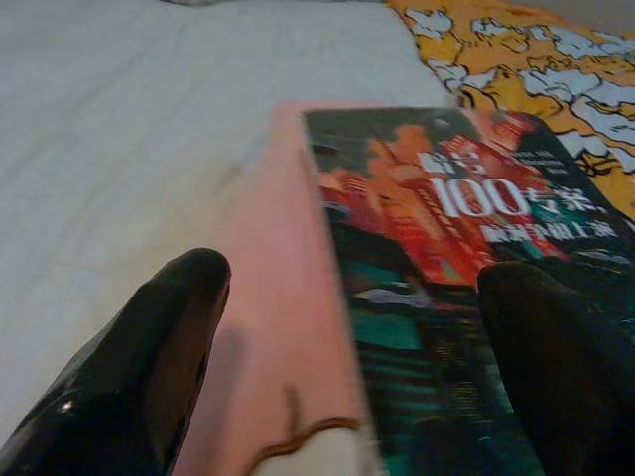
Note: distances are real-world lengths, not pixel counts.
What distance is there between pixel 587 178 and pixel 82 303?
320 millimetres

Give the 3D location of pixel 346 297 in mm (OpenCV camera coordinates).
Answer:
(10, 20, 148)

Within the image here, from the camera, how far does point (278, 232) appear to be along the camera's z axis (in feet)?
0.591

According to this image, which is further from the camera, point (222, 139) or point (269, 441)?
point (222, 139)

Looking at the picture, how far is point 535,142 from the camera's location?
0.225 meters

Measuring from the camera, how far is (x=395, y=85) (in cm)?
60.1

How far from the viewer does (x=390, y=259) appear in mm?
161

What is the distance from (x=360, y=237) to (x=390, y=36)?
0.724m

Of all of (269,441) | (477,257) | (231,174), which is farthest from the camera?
(231,174)

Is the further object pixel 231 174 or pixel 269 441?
pixel 231 174

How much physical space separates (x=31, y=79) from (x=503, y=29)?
845 mm

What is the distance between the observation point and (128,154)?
412mm

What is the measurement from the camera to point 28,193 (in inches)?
13.89

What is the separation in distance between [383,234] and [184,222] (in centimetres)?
23.0

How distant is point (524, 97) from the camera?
59.3cm

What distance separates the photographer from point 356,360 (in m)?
0.133

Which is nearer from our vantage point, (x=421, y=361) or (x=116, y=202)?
(x=421, y=361)

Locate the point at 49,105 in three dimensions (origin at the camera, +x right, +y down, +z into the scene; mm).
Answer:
(-309, -155, 462)

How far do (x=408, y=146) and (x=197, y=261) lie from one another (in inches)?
5.80

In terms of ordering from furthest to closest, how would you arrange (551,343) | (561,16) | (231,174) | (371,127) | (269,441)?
(561,16) → (231,174) → (371,127) → (269,441) → (551,343)

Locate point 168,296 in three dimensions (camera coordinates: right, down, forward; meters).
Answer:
(-0.028, 0.010, 0.074)

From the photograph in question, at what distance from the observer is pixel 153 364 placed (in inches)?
2.37

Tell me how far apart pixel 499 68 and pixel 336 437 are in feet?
2.347
